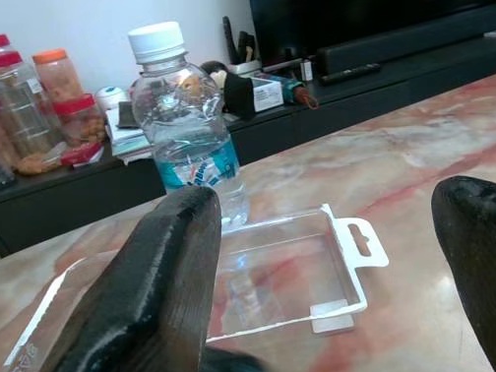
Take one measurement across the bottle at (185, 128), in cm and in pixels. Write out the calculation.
Actual size ≈ 4.8 cm
Edge pixels: (146, 138), (224, 119)
Size in pixels = √((224 - 146)² + (138 - 119)²) = 80 px
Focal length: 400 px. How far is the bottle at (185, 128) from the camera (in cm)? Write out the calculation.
Depth = focal length · actual size / size in pixels = 400 · 4.8 / 80 = 24.0 cm
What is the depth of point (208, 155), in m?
0.242
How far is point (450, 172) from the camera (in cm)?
29.7
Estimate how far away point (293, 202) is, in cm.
30.0
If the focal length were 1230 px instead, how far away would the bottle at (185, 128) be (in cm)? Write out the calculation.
Depth = focal length · actual size / size in pixels = 1230 · 4.8 / 80 = 73.8 cm
